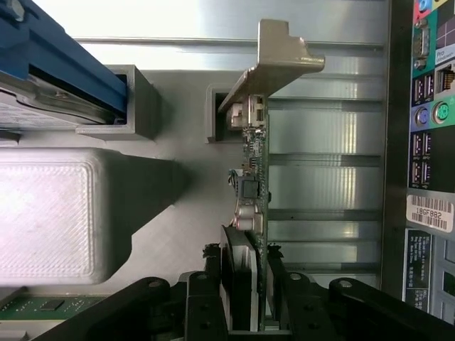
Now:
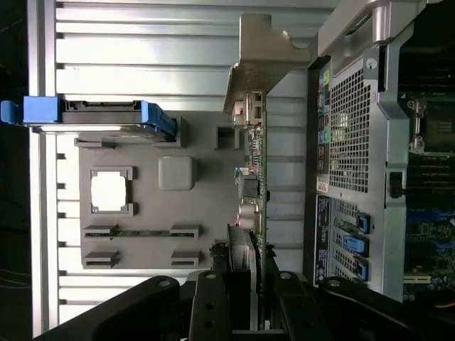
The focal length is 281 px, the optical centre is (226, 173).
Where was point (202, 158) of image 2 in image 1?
[185, 157]
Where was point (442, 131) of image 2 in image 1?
out of view
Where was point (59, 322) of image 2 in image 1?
out of view
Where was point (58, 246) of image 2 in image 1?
out of view
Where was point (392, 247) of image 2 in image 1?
out of view
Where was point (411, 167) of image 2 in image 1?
out of view
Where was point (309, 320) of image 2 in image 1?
on the gripper
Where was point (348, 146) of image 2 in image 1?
out of view
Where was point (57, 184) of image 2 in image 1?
out of view
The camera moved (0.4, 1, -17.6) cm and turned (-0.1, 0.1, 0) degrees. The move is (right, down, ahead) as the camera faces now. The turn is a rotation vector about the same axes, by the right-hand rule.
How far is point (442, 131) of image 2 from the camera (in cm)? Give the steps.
Match in image 1: out of view, so can't triangulate
Estimated depth ≈ 36.0 cm
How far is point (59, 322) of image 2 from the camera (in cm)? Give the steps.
Match in image 1: out of view, so can't triangulate
Estimated depth ≈ 38.8 cm
